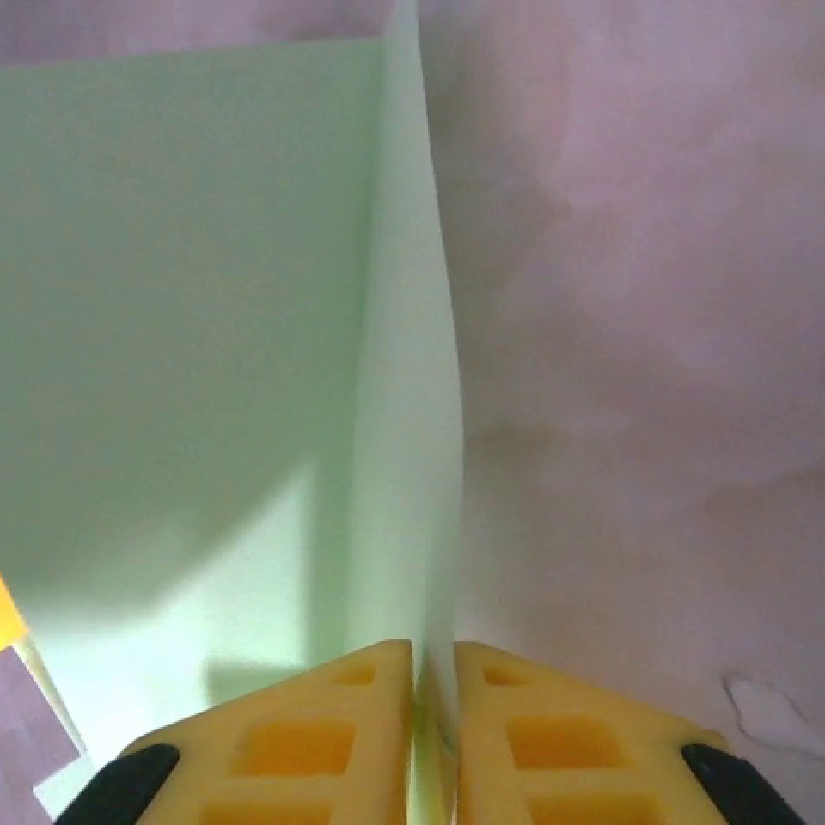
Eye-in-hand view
- Checking alignment with the paper at (136, 310): does the arm go left or right?
- left
- To center the gripper's aim on the paper at (136, 310), which vertical direction in the camera picture?
- up
- Would a 1 centimeter advance of the TCP along its approach vector fall short of the paper at (136, 310)?
- yes
